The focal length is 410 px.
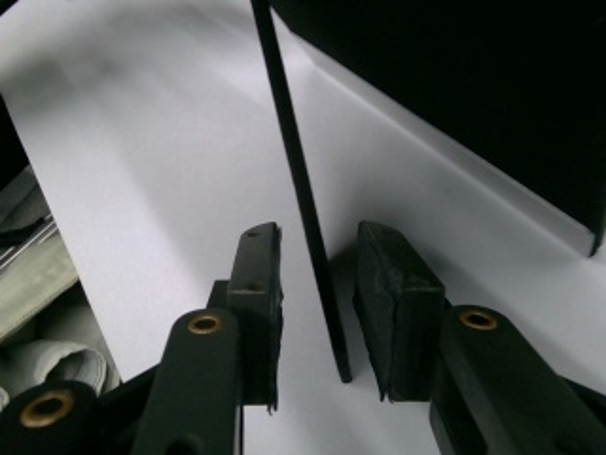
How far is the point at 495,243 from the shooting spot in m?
0.151

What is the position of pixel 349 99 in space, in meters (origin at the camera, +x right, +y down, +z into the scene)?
(0.023, -0.063, 0.205)

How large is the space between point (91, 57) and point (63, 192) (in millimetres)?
128

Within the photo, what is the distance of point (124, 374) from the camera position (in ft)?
0.577

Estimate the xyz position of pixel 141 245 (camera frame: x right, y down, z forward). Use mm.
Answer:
(-83, 9, 206)

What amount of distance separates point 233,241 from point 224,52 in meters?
0.138

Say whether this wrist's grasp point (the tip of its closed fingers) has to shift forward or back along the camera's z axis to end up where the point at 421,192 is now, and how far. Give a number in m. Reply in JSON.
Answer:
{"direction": "forward", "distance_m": 0.057}

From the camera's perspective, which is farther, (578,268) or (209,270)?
(209,270)

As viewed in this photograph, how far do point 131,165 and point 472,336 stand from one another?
21.9 centimetres

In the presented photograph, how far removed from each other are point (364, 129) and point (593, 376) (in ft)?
0.415

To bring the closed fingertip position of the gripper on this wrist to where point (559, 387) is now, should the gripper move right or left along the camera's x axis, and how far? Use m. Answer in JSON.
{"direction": "right", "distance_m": 0.031}

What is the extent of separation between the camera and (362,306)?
0.113 meters

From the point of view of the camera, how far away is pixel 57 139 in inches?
10.86

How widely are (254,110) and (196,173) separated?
0.047 m

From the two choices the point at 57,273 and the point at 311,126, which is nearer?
the point at 311,126

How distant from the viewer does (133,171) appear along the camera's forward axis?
234mm

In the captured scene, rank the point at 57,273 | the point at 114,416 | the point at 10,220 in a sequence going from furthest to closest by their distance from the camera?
the point at 10,220, the point at 57,273, the point at 114,416

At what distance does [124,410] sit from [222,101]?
202mm

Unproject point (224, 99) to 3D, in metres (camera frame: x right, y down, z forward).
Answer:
(-0.046, -0.074, 0.237)

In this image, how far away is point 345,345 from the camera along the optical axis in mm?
148

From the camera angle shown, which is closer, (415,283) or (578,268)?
(415,283)

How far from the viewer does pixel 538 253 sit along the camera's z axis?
0.145 metres

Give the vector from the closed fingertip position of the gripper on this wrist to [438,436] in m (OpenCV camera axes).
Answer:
(0.021, 0.032, -0.037)

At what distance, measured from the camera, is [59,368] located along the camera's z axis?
237mm

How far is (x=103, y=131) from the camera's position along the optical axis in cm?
26.2

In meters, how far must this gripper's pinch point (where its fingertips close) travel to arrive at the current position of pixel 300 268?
0.060

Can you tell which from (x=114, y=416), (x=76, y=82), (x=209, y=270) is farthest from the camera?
(x=76, y=82)
